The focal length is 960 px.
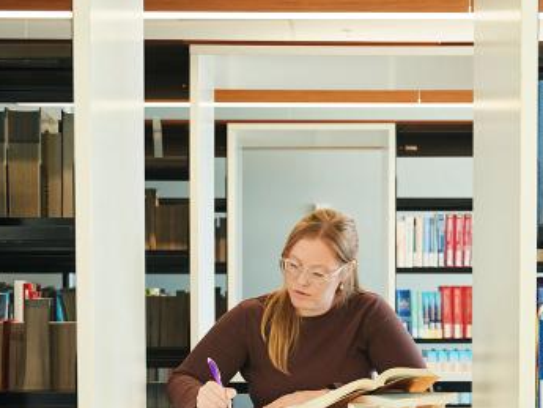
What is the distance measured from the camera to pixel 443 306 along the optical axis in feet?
18.9

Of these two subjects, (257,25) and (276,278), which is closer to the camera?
(257,25)

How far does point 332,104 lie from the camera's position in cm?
502

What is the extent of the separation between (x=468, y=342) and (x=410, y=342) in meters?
3.78

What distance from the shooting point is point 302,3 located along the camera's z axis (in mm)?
2928

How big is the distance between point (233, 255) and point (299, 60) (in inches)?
59.3

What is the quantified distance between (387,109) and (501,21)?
3.91 metres

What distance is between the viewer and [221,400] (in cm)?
190

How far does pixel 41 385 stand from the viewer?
2013 mm

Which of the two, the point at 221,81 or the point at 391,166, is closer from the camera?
the point at 221,81

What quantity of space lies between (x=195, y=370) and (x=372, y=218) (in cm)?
477

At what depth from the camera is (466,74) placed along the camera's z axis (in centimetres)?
333

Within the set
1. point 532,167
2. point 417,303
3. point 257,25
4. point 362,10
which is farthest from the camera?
point 417,303

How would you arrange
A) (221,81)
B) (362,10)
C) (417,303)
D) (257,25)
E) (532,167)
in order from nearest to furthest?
(532,167)
(362,10)
(221,81)
(257,25)
(417,303)

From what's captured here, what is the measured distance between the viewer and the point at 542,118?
1.80 meters

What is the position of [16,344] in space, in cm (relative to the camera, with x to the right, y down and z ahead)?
(-52, 29, 199)

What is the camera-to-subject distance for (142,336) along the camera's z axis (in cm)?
198

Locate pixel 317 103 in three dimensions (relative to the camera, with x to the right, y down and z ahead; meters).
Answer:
(0.24, -0.53, 5.08)

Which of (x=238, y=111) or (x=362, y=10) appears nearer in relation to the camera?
(x=362, y=10)

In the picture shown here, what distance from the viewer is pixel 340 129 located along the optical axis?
4984 mm

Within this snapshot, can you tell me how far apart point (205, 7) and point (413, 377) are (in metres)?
1.51

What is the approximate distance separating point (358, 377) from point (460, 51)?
125cm

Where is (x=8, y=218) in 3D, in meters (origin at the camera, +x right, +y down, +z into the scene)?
(-0.55, 0.03, 2.04)
